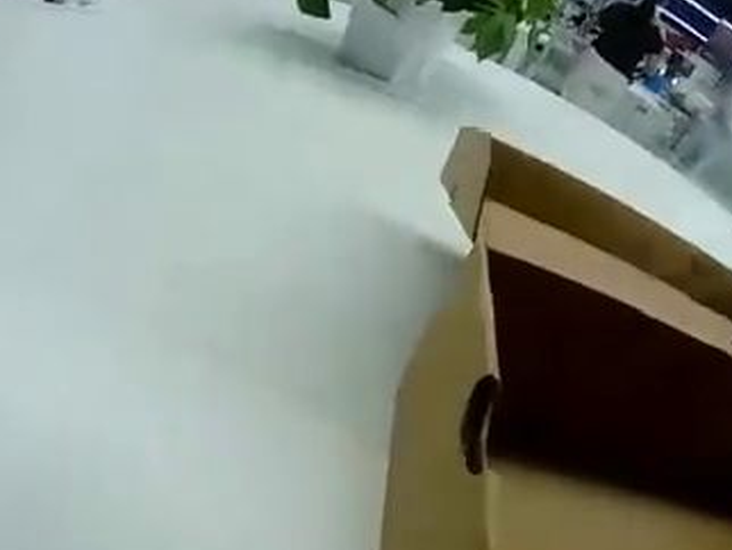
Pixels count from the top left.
Seen from the camera, point column 455, row 405 lies at a depth of 13.2cm.
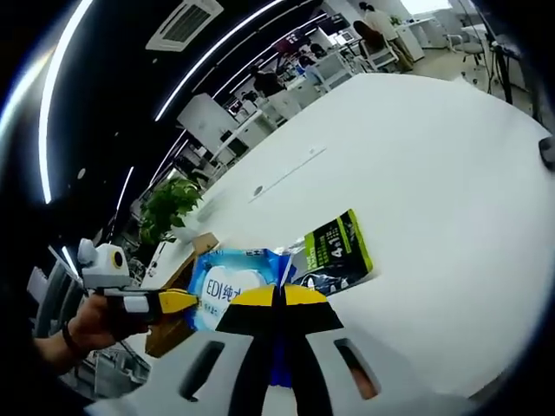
Seen from the camera, point column 217, row 229 lies at a depth of 63.8cm.
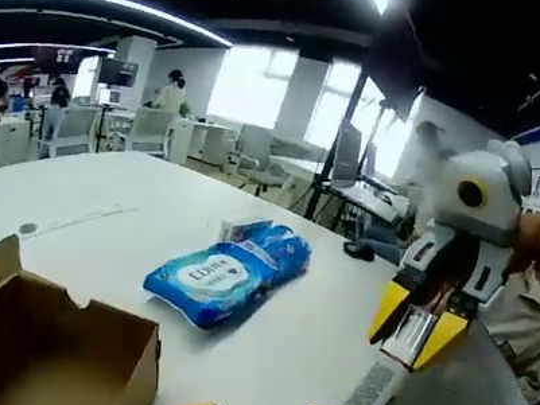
Seen from the camera, point column 144, row 306 lies at a depth of 31.6cm.
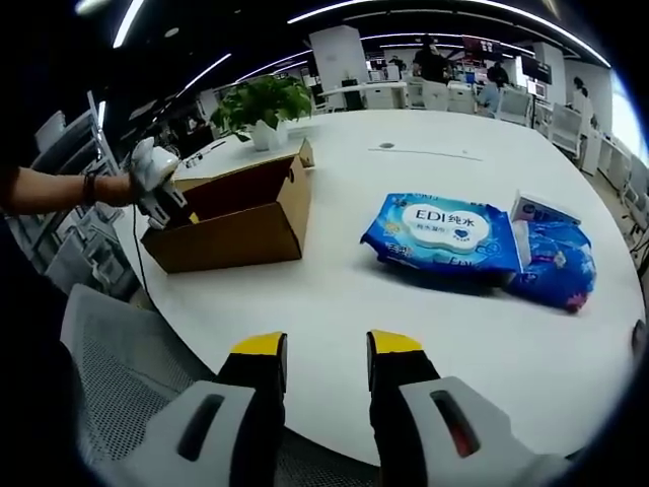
Seen from the camera, point column 250, row 213 lies at a depth of 23.5cm.
